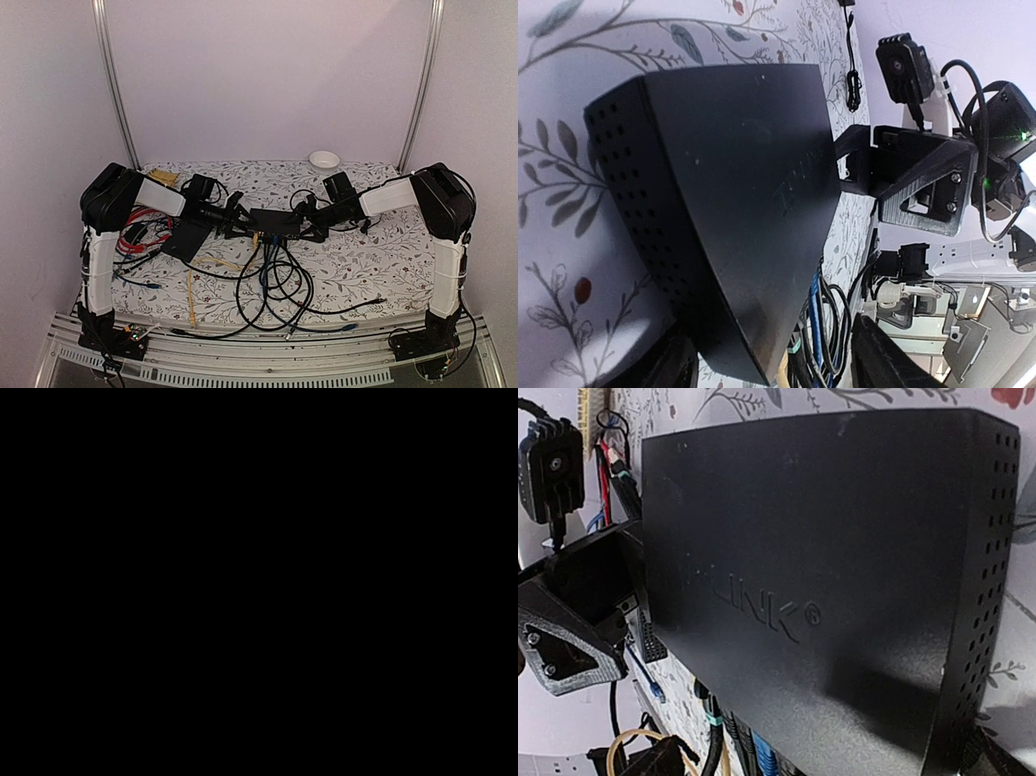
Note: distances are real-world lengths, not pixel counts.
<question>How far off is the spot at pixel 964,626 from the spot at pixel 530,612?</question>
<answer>187 millimeters</answer>
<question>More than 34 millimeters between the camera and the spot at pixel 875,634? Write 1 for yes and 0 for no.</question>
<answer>1</answer>
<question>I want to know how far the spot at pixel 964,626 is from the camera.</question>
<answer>64 millimeters</answer>
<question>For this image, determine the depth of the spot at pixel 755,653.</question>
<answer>115 millimeters</answer>
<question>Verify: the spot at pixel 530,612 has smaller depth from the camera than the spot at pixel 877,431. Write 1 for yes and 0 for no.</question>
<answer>0</answer>
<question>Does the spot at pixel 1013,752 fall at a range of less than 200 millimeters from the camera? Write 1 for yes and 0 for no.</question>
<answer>1</answer>
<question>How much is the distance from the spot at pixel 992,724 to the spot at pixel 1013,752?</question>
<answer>10 millimeters</answer>
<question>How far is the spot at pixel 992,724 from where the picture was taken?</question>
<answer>84 millimeters</answer>
